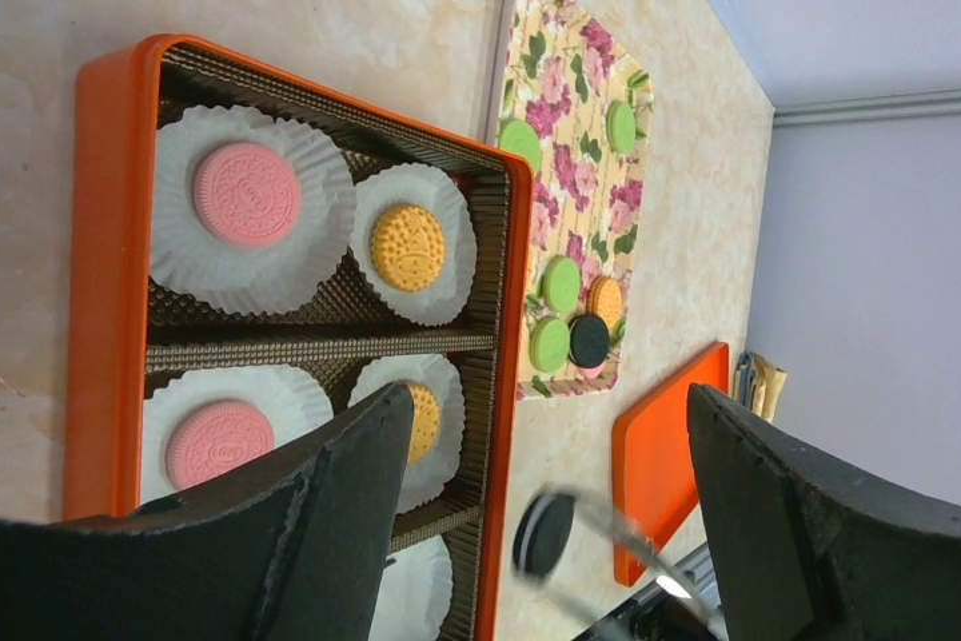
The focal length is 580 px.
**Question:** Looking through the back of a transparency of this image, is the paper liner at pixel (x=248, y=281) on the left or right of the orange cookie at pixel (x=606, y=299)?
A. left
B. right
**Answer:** B

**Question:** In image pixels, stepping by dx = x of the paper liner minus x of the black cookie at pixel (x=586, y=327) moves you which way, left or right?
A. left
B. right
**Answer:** A

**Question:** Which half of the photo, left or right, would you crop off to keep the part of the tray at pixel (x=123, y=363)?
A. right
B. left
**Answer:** A

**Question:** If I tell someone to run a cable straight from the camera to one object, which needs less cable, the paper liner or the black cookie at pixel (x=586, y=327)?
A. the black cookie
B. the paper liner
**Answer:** B

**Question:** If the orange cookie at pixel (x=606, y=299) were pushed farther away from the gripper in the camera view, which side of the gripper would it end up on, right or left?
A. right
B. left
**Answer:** A

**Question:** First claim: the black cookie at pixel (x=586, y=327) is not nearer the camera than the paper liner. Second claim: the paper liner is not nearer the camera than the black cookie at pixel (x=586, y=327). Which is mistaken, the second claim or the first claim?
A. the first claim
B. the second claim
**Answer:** B

